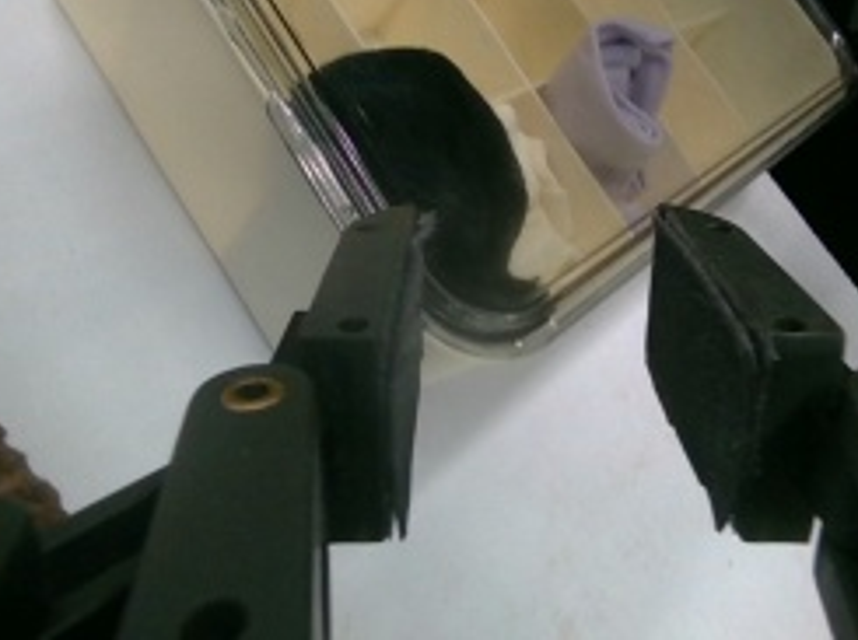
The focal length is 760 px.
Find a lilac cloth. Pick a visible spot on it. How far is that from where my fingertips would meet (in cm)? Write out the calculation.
Where the fingertips would meet: pixel (528, 270), depth: about 11.4 cm
Lilac cloth: pixel (604, 89), depth: about 24.5 cm
Ahead = object depth - fingertip depth = 24.5 - 11.4 = 13.1 cm
Right of the fingertips: about 3.5 cm
Down from the fingertips: about -5.0 cm
Distance = sqrt(ahead^2 + right^2 + down^2) = sqrt(13.1^2 + 3.5^2 + (-5.0)^2) = 14.5 cm
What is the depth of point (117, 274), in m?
0.210
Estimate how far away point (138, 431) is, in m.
0.196
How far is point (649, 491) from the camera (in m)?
0.279
